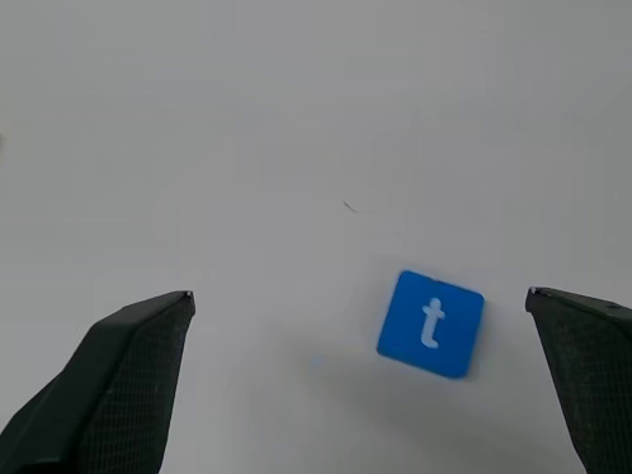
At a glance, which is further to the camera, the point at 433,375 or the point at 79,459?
the point at 433,375

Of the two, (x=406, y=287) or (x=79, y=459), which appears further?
(x=406, y=287)

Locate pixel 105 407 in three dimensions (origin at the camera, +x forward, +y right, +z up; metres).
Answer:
(0.062, -0.027, -0.022)

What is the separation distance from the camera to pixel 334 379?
0.525 ft

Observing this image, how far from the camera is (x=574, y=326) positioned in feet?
0.28

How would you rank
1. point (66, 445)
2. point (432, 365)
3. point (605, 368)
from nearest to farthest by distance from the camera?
point (66, 445), point (605, 368), point (432, 365)

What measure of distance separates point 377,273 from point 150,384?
11.7cm

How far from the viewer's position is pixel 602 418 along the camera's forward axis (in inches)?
3.00

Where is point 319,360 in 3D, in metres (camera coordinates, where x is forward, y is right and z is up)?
(0.163, 0.001, -0.041)

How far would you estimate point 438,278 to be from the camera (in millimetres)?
180

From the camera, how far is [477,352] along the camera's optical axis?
16.7 cm

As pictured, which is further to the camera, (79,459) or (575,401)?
(575,401)

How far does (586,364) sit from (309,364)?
9.5 centimetres

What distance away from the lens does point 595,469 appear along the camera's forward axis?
77mm

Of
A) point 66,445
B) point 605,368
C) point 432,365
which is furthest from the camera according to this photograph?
point 432,365

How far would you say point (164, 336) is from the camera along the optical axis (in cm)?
8.5

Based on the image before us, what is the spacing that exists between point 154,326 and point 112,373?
15 millimetres

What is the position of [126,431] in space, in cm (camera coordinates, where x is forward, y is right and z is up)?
(6.7, -2.6, -2.7)

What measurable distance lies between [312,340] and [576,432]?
0.312 ft

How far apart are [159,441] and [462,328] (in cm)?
10.7

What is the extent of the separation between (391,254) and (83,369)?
134mm

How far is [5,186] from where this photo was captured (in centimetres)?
20.4

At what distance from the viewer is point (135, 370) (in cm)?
7.0
